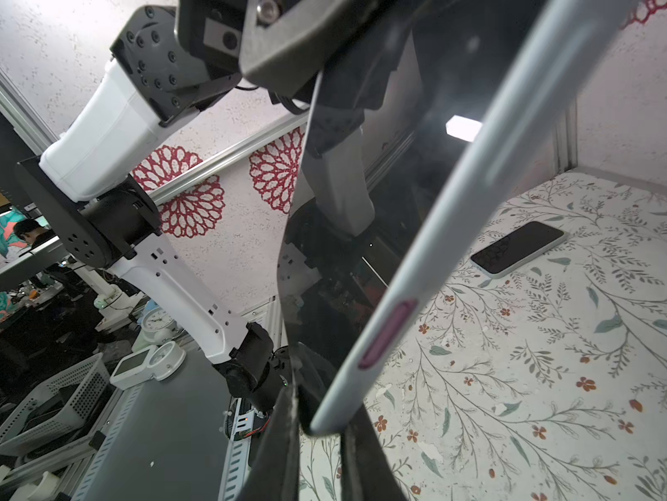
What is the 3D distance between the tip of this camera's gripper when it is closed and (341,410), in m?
0.029

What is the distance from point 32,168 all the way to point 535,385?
61.1 centimetres

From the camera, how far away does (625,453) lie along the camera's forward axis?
0.942ft

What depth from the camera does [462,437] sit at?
1.155 ft

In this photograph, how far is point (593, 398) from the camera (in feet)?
1.082

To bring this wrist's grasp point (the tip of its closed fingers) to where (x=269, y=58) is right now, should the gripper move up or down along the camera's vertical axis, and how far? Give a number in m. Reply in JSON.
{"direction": "up", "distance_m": 0.105}

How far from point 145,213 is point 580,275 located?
646mm

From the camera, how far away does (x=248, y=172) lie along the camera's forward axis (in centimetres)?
64.1

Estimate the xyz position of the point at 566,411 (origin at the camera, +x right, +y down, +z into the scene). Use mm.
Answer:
(262, 169, 330)

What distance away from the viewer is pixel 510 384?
37.4 cm

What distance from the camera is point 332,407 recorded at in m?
0.069

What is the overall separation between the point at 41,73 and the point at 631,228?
3.605ft

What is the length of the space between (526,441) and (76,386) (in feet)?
4.725

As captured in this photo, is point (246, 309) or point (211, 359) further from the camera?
point (246, 309)

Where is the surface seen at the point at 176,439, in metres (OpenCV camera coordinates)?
(-0.305, 0.344, 0.539)

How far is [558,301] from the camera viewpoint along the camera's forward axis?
43.2cm

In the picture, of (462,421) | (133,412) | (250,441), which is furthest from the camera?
(133,412)

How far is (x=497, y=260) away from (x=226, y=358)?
1.616 feet

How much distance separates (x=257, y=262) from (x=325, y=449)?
710 mm

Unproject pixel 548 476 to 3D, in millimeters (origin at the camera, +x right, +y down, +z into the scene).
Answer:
(217, 214, 296)

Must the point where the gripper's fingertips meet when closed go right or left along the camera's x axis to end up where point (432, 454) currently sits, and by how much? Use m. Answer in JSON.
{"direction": "right", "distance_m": 0.125}

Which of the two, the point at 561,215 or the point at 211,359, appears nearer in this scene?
the point at 211,359

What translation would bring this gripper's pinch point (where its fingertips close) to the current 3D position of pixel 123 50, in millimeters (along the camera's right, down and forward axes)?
(-140, -177, 88)

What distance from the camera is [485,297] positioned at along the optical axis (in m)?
0.492

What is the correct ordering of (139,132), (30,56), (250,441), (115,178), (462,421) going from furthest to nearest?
(30,56) → (250,441) → (462,421) → (115,178) → (139,132)

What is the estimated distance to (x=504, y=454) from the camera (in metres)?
0.324

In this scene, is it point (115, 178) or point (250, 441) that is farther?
point (250, 441)
